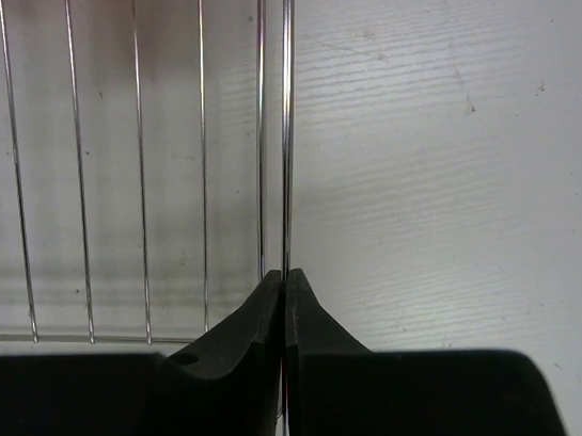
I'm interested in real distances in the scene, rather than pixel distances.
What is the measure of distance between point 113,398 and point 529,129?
0.794 ft

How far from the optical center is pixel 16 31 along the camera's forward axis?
8.53 inches

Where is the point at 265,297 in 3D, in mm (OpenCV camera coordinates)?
(-7, 21, 112)

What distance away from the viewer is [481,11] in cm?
21.2

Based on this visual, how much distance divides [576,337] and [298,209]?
17.7cm

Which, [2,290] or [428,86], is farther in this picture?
[2,290]

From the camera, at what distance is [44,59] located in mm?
218

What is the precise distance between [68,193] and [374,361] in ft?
0.77

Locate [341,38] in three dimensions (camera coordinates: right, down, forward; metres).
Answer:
(0.026, -0.091, 0.215)

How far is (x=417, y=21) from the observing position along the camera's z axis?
8.38 inches

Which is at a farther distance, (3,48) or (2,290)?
(2,290)

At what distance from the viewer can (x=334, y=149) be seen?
223 mm

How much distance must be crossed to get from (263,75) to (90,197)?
11.3cm

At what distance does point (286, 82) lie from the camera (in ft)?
0.71

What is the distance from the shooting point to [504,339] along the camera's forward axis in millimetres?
237

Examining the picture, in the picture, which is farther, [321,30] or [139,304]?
[139,304]

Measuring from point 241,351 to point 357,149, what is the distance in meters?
0.16

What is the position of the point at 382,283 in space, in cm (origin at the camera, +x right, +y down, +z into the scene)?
(5.1, 3.6, 23.4)

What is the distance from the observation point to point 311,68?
21.7cm

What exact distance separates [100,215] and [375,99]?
0.523 ft

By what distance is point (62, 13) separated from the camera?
0.21 metres
